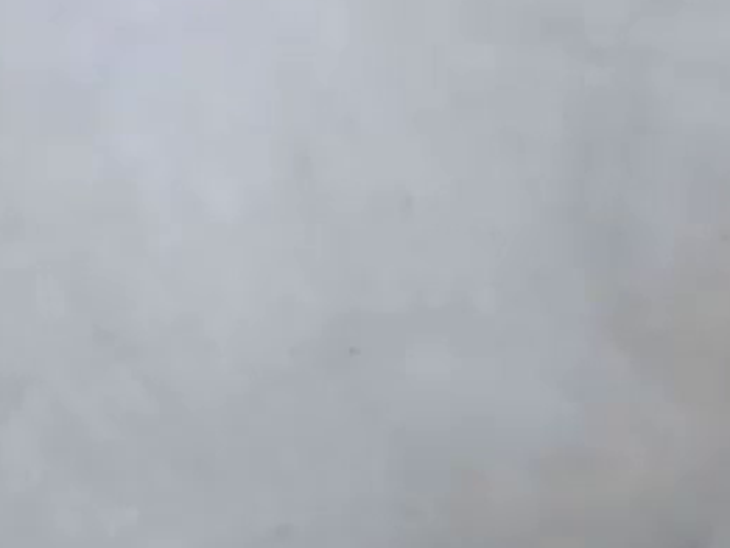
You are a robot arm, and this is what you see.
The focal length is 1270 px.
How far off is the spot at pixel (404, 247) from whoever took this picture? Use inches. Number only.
4.9
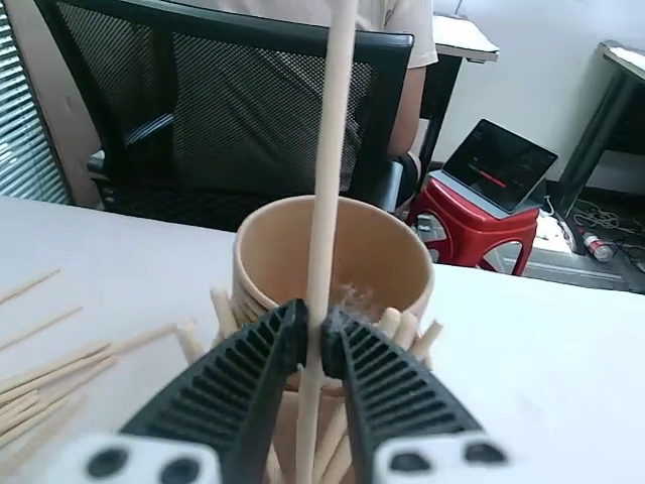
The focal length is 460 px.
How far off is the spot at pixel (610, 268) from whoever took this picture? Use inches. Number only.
69.3
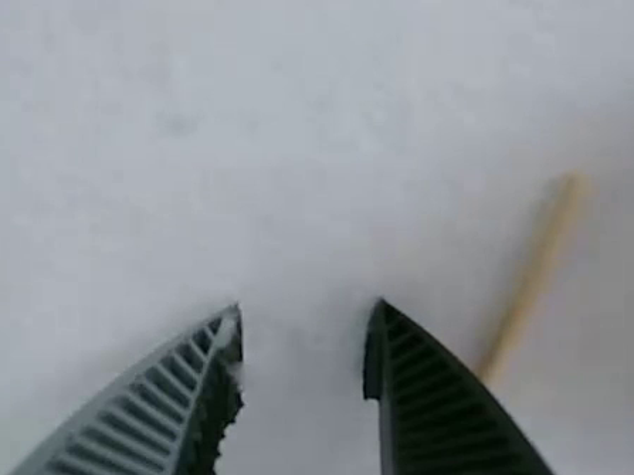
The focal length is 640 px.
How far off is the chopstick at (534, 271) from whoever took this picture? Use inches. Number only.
5.5
